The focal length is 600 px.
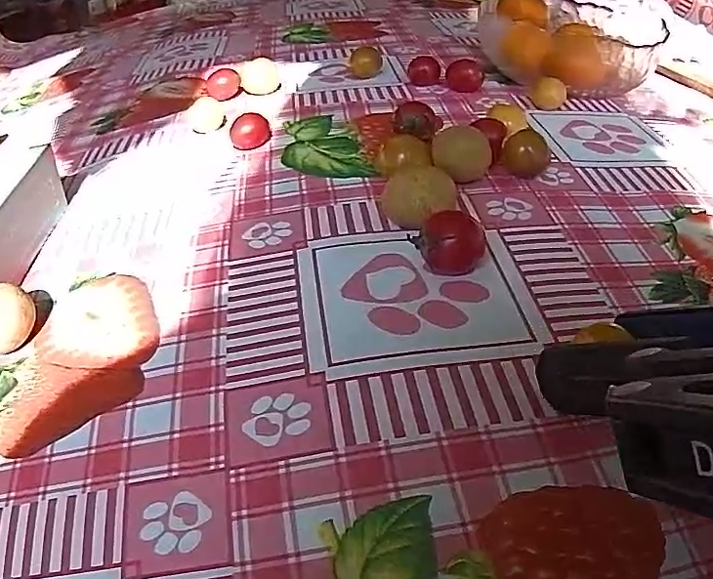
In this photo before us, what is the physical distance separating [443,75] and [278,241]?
0.684 feet

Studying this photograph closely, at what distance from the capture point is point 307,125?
0.320 metres

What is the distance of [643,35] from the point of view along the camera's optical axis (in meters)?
0.374

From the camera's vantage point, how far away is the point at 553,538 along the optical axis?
0.127 metres

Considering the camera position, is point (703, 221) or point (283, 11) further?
point (283, 11)

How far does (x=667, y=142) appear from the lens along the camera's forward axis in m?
0.305

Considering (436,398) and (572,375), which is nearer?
(572,375)

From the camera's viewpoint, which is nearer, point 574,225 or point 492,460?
point 492,460

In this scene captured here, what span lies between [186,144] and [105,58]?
0.952 feet

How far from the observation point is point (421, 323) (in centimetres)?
18.9

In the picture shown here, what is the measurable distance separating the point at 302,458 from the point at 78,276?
0.136m

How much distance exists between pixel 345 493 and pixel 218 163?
7.86 inches

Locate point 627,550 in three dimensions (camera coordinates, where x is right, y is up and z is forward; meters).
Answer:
(0.064, -0.060, 0.123)

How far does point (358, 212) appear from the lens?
0.798 ft

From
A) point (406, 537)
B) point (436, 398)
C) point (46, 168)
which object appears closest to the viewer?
point (406, 537)

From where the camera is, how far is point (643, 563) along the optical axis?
0.391ft

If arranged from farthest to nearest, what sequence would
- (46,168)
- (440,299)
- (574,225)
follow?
(46,168)
(574,225)
(440,299)

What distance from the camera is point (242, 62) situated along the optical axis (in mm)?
435

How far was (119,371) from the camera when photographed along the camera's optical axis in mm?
184

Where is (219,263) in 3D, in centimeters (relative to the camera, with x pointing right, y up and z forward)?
(-5.2, 1.2, 22.4)

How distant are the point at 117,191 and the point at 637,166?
0.833 ft

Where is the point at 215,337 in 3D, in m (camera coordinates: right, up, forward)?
(-0.046, -0.014, 0.192)

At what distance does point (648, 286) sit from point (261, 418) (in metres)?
0.142
